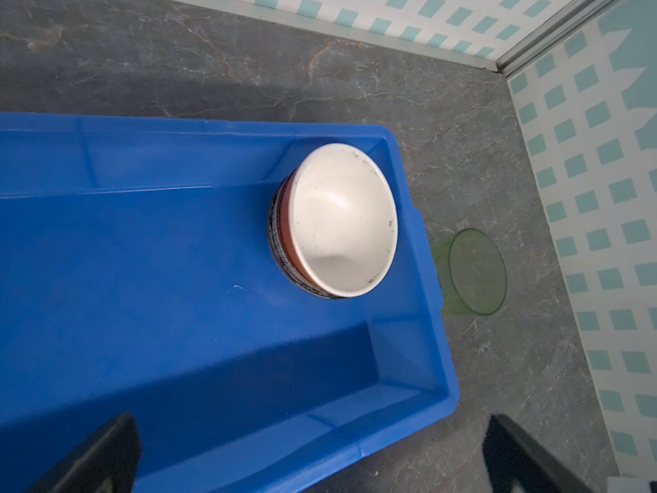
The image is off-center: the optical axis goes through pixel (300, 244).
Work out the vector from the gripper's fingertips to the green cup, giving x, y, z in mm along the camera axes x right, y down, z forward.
162, -24, 254
